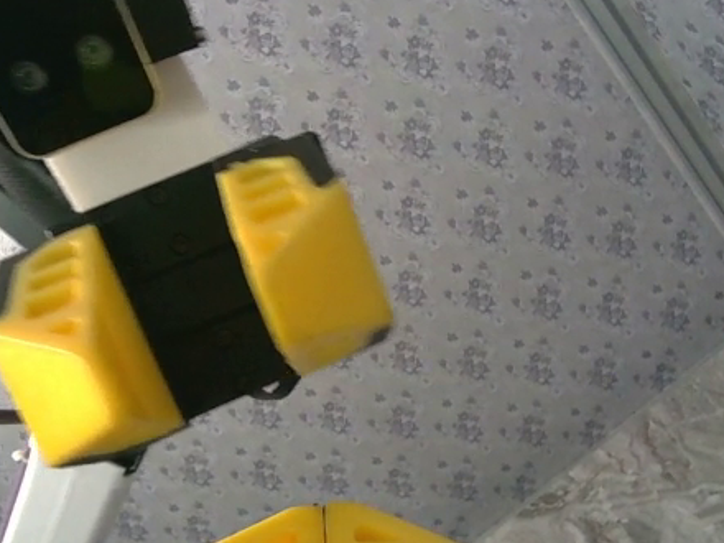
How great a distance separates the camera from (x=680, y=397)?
76.6cm

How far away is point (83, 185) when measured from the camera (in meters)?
0.183

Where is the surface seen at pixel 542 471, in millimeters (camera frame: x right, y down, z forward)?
(238, 266, 860)

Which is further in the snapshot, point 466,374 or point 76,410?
point 466,374

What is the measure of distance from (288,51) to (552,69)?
294mm

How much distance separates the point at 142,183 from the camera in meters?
0.192

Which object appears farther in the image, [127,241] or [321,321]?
[127,241]

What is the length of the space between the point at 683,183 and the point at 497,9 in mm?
308

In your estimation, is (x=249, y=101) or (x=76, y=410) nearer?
(x=76, y=410)

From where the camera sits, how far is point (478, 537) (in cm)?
83.4

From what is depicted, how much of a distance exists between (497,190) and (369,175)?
0.499 ft

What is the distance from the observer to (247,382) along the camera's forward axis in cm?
18.8

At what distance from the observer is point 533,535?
74.7cm

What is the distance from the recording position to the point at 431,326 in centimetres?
78.7

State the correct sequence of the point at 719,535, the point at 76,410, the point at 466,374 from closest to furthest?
the point at 76,410
the point at 719,535
the point at 466,374

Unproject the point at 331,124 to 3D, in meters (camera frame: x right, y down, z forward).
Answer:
(-0.035, -0.162, 0.716)

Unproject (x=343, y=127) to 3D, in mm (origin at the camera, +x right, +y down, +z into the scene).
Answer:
(-22, -159, 718)

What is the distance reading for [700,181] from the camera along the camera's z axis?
2.584ft

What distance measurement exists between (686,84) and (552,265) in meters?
0.241

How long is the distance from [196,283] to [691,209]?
76.6 centimetres

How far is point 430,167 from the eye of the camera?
0.744 metres

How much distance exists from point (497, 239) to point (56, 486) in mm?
573

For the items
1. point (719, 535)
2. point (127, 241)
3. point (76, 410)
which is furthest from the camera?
point (719, 535)
